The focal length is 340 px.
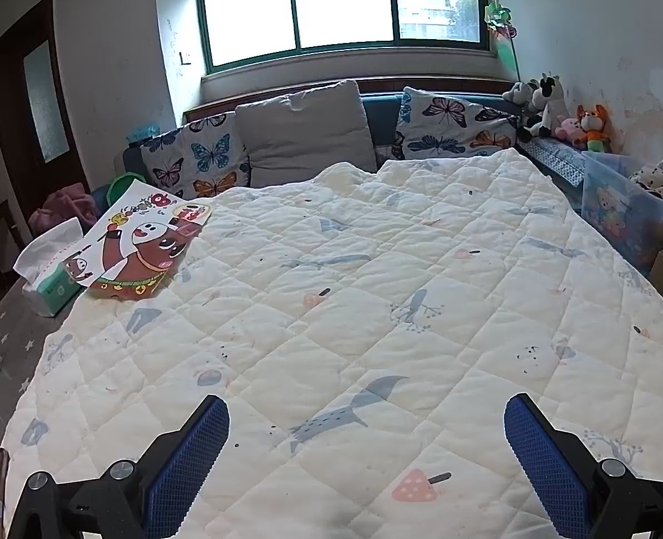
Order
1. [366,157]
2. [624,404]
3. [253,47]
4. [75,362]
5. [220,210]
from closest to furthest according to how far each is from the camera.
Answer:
[624,404], [75,362], [220,210], [366,157], [253,47]

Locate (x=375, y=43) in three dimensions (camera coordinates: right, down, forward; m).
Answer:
(0.267, -1.601, 2.029)

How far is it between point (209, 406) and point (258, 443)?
142 millimetres

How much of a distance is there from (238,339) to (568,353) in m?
0.30

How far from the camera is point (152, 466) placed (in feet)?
0.22

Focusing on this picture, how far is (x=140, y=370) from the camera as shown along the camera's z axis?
0.29 m

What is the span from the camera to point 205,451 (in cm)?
9.0

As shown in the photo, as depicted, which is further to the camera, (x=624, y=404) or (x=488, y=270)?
(x=488, y=270)

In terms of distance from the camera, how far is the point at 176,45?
158.4 centimetres

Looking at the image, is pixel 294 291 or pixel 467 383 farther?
pixel 294 291

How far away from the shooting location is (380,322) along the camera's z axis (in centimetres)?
30.3

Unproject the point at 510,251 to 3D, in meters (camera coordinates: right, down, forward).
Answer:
(0.212, -0.026, 0.370)

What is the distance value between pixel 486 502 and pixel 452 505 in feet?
0.07

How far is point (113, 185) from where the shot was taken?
5.149 ft

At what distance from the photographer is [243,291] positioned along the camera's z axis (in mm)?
373

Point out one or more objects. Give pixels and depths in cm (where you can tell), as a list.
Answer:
- white quilt [365, 313]: 31.5 cm
- cartoon picture book [142, 251]: 46.2 cm
- tissue pack [50, 279]

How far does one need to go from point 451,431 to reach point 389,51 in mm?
2312

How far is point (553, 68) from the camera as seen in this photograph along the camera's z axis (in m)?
1.28
